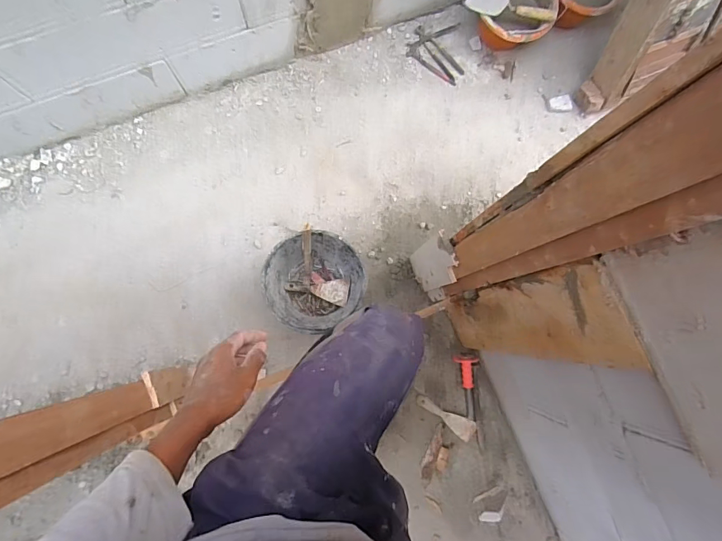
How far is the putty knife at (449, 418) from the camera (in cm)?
132.5
